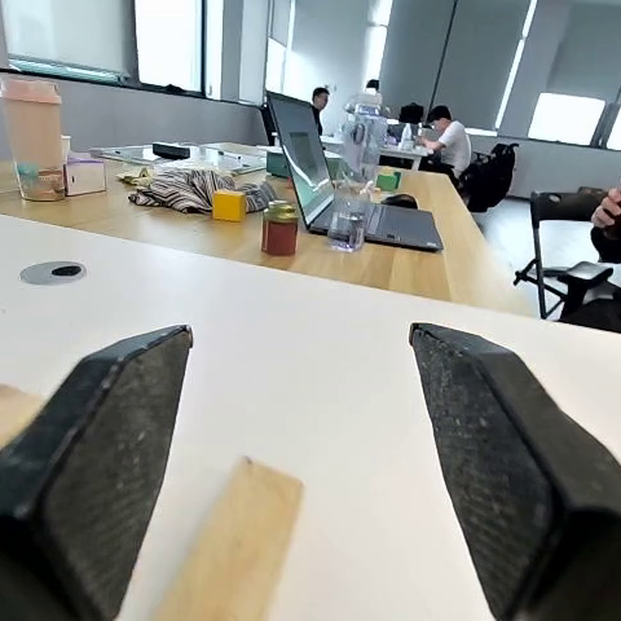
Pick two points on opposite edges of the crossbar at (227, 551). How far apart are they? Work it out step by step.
Physical size ≈ 3.4 cm
Opposite edges: (196, 535), (279, 579)
Size in the image = √((279 - 196)² + (579 - 535)²) = 94 px
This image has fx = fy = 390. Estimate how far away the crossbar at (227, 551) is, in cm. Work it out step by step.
Depth = focal length · physical size / size in the image = 390 · 3.4 / 94 = 14.1 cm
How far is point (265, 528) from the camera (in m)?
0.16
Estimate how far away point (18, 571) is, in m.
0.05
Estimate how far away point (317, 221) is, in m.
0.74
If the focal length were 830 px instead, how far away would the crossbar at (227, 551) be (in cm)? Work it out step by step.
Depth = focal length · physical size / size in the image = 830 · 3.4 / 94 = 30.0 cm
